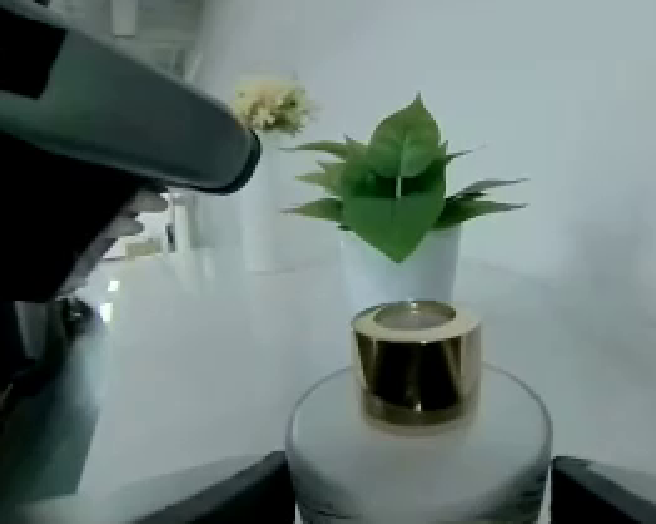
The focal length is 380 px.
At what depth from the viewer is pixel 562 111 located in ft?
1.482

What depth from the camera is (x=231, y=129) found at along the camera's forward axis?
0.114 m

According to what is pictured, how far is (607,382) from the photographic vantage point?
0.235 m

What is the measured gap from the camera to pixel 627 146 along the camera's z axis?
37.4cm

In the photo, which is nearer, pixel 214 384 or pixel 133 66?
pixel 133 66

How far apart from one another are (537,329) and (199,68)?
3.470 metres

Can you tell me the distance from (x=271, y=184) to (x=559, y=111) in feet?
1.587

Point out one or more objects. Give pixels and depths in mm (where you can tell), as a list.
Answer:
- potted green plant (401,184): 270 mm
- frosted glass bottle (419,497)

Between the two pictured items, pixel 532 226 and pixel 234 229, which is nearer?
pixel 532 226

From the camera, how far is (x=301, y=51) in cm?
121.6

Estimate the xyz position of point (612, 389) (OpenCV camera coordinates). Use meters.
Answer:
(0.211, 0.101, 0.226)

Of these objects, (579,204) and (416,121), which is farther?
(579,204)

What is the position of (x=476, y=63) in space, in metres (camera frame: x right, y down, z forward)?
(0.250, -0.355, 0.582)

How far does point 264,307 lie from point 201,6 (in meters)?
3.575

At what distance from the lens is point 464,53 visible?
23.78 inches

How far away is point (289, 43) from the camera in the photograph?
131.1cm

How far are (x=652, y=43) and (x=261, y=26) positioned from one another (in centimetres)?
164.3

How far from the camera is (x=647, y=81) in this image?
0.334 m
